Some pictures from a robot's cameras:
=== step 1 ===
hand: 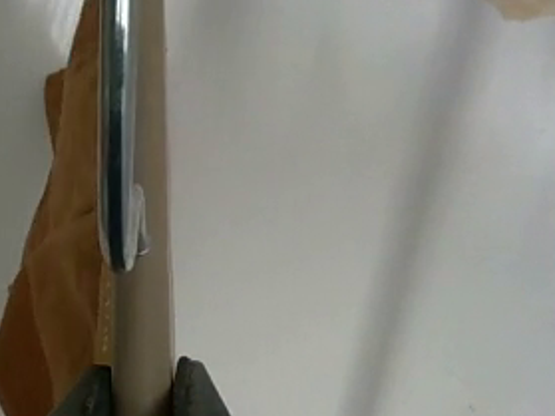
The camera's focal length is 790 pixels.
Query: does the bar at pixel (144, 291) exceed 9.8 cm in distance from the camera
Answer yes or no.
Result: yes
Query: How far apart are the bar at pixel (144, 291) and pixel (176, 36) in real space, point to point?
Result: 29.7 cm
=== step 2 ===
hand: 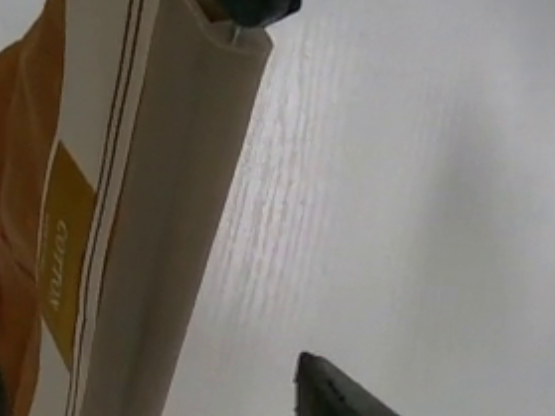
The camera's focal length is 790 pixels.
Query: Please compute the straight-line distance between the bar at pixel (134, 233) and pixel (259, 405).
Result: 23.9 cm
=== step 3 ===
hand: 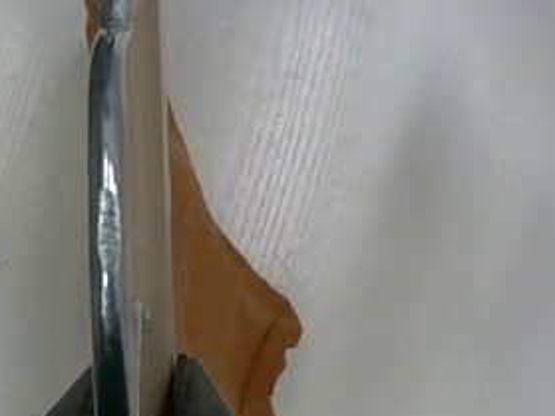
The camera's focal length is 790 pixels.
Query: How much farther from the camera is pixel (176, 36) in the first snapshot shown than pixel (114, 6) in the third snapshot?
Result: 27.8 cm
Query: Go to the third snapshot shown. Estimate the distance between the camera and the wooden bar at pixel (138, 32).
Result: 14.2 cm
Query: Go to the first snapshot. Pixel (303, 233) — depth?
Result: 46.1 cm
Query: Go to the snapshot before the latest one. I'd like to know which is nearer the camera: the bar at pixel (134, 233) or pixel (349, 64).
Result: the bar at pixel (134, 233)
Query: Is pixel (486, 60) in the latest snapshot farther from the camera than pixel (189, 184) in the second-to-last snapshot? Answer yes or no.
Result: yes
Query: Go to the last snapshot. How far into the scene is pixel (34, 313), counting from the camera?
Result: 37.5 cm
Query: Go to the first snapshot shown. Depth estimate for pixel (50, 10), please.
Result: 39.0 cm
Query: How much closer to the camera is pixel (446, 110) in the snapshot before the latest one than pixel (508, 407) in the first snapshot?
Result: 12.7 cm
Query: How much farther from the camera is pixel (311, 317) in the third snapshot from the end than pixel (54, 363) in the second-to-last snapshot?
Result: 24.8 cm
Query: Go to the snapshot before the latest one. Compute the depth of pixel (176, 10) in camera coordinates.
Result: 12.1 cm
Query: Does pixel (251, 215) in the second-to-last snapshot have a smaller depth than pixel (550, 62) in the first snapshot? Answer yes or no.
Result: yes
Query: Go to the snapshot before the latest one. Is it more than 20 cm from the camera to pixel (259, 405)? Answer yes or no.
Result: yes
